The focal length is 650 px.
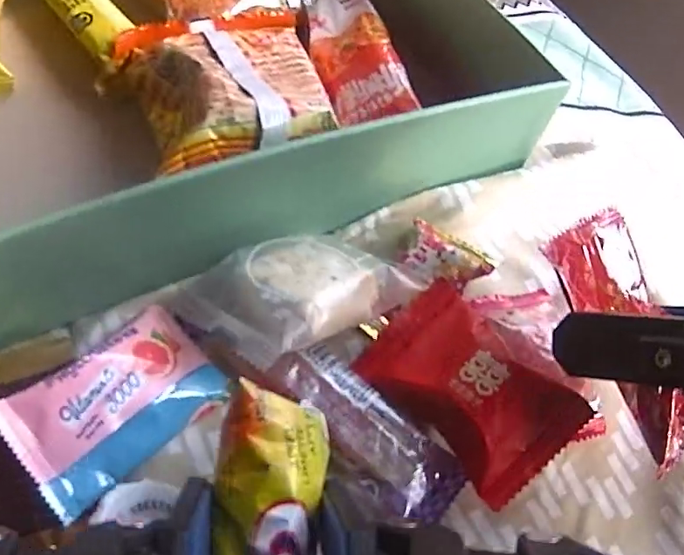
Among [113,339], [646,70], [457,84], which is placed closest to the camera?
[113,339]

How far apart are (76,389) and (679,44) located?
1339 millimetres

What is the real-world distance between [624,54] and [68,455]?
140.3cm

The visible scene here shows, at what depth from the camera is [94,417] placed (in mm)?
169

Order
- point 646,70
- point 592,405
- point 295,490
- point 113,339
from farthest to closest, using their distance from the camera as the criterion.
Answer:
point 646,70, point 592,405, point 113,339, point 295,490

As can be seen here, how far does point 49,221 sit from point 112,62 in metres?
0.119

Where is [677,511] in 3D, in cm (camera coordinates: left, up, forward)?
(-12.9, -8.3, 21.0)

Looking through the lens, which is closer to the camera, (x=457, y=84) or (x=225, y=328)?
(x=225, y=328)

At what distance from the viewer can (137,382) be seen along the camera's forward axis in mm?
180

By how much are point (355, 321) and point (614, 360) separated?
8.4 centimetres

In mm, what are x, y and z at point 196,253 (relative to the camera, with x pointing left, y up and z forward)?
(48, 8, 210)

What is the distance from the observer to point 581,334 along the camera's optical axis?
0.181 metres

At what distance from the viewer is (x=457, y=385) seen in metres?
0.203

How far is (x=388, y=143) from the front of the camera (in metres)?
0.218

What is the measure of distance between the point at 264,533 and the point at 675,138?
36.4 centimetres

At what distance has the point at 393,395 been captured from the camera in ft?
0.689

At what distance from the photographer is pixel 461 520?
19.7 cm

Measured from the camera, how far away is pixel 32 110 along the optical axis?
0.817 ft

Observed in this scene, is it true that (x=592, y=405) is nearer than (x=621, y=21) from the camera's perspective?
Yes

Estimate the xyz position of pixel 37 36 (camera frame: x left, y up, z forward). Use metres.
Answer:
(0.143, 0.121, 0.275)

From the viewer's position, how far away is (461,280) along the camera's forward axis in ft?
0.774

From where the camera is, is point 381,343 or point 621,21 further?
point 621,21

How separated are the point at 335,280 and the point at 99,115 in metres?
0.132
